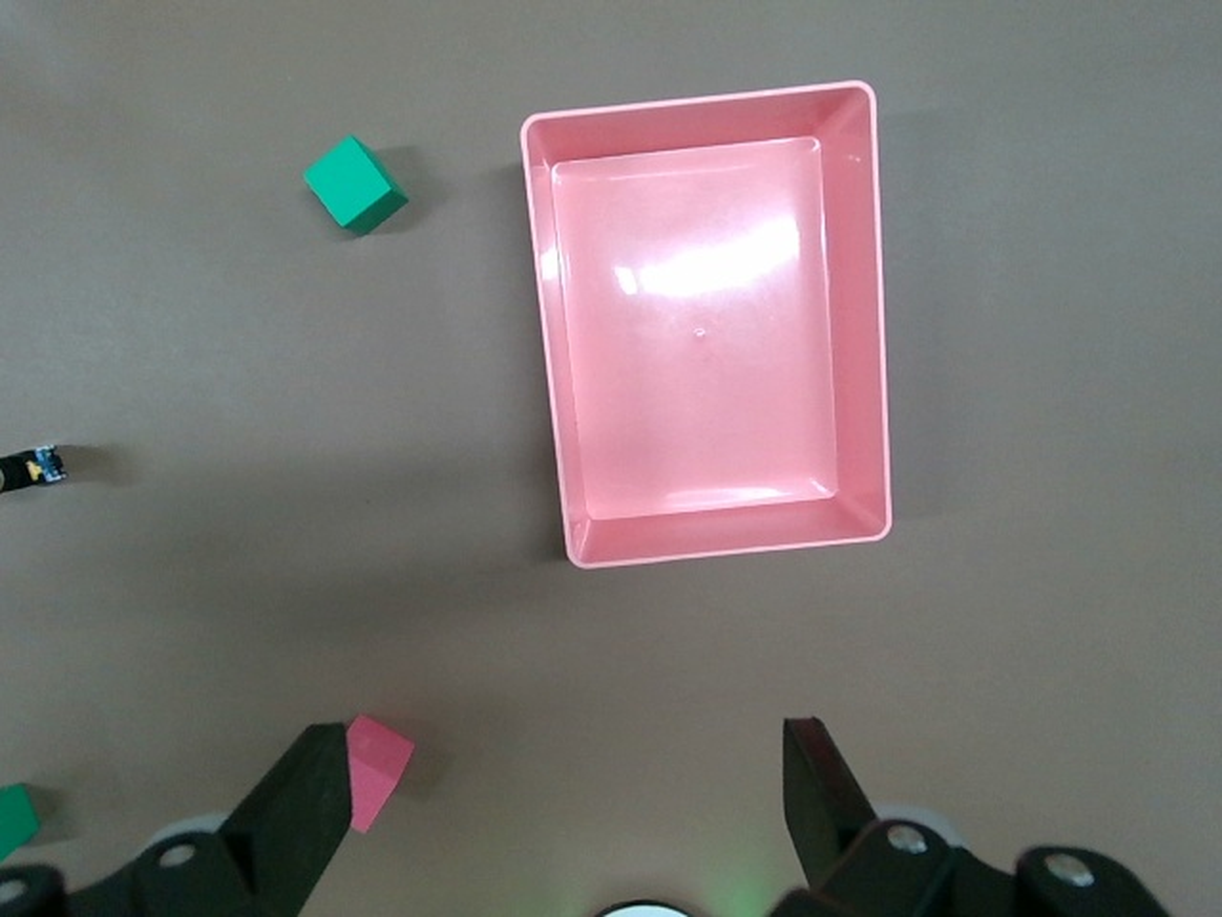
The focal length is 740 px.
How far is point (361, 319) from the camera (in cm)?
61.6
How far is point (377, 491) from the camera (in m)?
0.642
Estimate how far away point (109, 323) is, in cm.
61.9
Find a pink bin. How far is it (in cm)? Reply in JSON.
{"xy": [707, 228], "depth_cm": 59.8}
